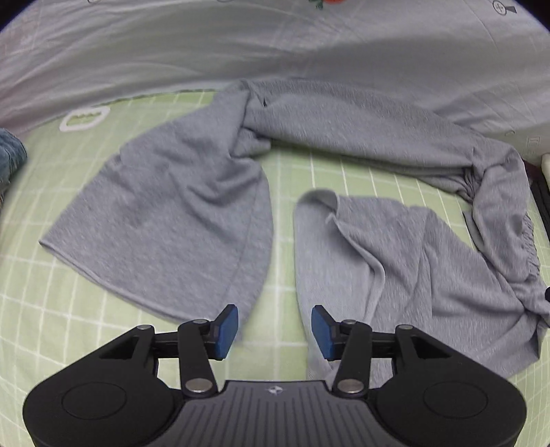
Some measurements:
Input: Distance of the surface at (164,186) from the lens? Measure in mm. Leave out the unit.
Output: 239
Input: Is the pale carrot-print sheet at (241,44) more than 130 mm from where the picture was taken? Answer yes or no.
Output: Yes.
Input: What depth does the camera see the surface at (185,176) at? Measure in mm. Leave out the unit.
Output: 237
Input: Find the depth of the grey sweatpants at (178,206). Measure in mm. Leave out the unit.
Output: 234
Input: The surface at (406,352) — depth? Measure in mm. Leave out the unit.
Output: 74
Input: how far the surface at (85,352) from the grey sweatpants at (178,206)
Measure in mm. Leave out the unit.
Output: 164
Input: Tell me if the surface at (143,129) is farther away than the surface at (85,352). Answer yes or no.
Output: Yes.
